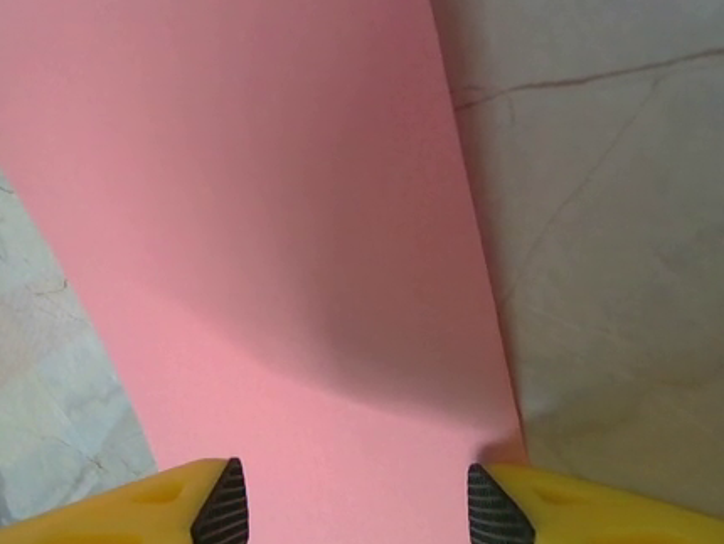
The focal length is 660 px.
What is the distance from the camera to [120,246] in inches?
4.77

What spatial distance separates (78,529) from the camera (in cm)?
7.0

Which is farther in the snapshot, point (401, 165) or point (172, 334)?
point (172, 334)

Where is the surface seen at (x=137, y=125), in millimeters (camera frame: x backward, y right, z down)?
(-100, -34, -22)

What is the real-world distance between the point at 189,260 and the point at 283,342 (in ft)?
0.070

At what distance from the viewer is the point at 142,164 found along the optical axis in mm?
104

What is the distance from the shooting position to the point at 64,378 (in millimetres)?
174

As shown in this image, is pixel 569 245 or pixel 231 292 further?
pixel 231 292

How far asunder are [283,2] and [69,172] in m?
0.066

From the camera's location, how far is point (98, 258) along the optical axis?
12.9 cm

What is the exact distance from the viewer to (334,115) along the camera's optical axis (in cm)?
7.6

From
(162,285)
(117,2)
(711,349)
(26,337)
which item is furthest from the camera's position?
(26,337)

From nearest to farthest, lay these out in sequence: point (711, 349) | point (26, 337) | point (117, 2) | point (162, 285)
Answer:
point (711, 349) → point (117, 2) → point (162, 285) → point (26, 337)

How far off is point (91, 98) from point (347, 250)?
51mm

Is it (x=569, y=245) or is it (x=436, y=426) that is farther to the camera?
(x=436, y=426)

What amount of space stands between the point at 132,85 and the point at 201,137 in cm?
1.5

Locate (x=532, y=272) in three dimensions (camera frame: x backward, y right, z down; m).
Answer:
(-0.071, 0.018, 0.000)

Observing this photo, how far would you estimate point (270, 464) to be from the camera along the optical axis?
12.7 centimetres

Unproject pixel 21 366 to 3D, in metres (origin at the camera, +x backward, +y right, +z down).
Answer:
(-0.193, -0.100, 0.028)

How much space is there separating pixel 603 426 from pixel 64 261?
112mm

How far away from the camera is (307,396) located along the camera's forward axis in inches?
4.25

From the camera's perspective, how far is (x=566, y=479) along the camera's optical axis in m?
0.081

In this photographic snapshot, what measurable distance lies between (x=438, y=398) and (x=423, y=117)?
0.039 m
